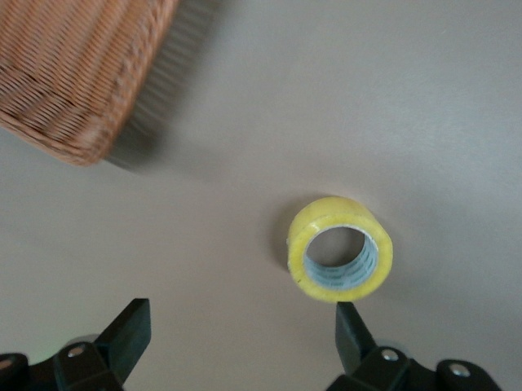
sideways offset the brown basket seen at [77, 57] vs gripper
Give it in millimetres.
186 millimetres to the left
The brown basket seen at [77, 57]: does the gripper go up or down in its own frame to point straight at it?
up
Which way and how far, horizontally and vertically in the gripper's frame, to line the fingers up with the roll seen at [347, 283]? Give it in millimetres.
107 millimetres to the right, then 53 millimetres down
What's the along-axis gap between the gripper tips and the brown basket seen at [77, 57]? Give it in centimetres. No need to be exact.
about 18 centimetres
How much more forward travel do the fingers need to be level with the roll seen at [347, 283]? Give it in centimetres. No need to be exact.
about 20 centimetres
